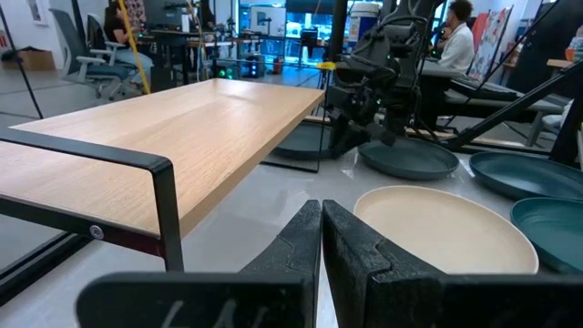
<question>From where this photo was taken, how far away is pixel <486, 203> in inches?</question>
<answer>Somewhere near 18.6 inches.</answer>
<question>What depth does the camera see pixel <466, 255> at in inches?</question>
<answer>It's about 13.4 inches away.</answer>
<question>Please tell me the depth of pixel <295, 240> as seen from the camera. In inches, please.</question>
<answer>I'd say 2.9 inches.</answer>
